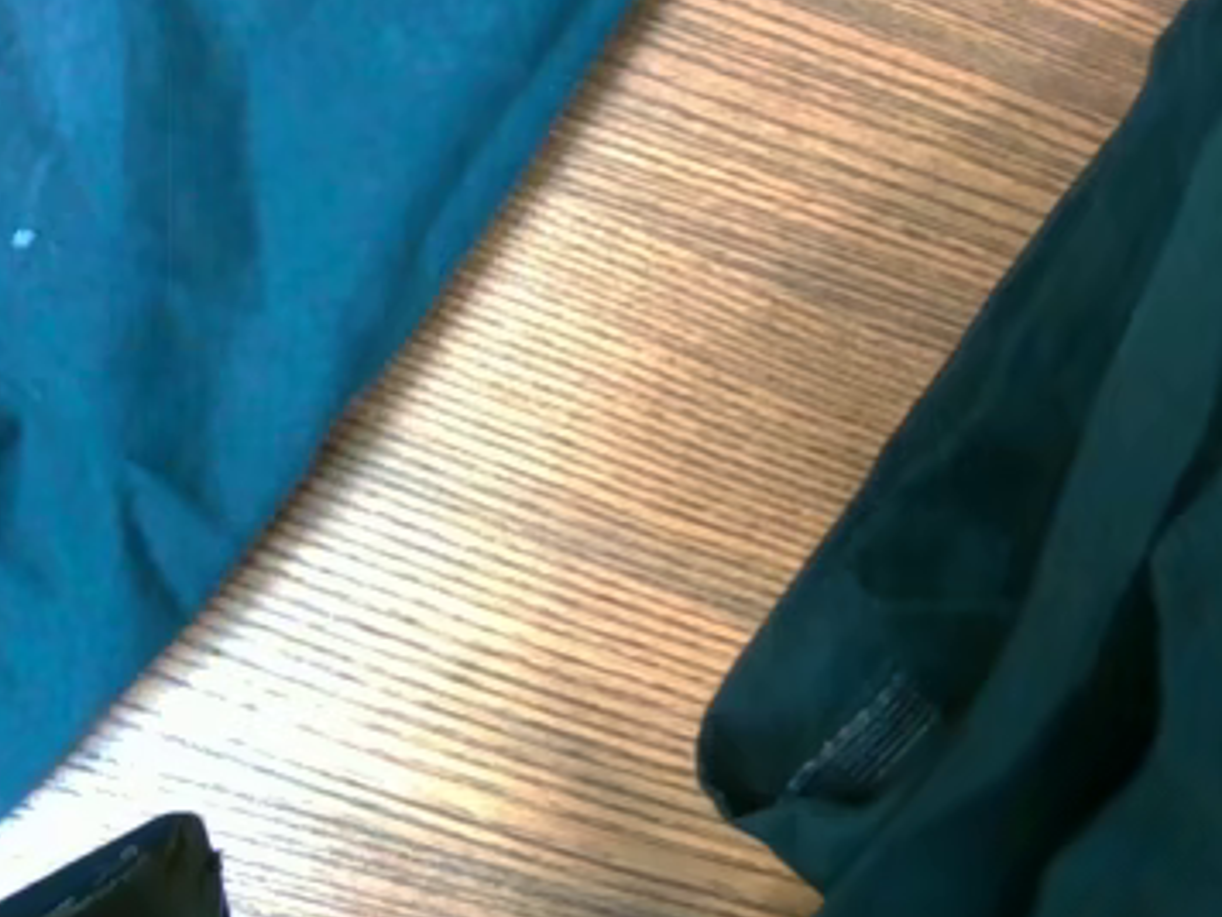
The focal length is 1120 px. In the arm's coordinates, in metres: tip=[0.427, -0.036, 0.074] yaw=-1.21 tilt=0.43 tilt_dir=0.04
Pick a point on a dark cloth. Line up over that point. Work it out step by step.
Dark cloth: at (200, 80)
Going straight down, the gripper lands at: (688, 663)
Error right in the picture ≈ -0.065 m
Error up in the picture ≈ 0.082 m
Picture right, in the arm's axes = (cos(yaw), sin(yaw)) = (cos(-1.21), sin(-1.21)) = (0.353, -0.936)
Picture up, in the arm's axes = (-sin(yaw), cos(yaw)) = (0.936, 0.353)
Move = error right * picture right + error up * picture up = -0.065 * (0.353, -0.936) + 0.082 * (0.936, 0.353) = (0.054, 0.090) m
New position = tip + move = (0.427, -0.036) + (0.054, 0.090) = (0.481, 0.054) m
Distance to move = sqrt(0.054^2 + 0.090^2) = 0.105 m
Lined up before the move (within 0.02 m)? 0.105 >= 0.02, so no
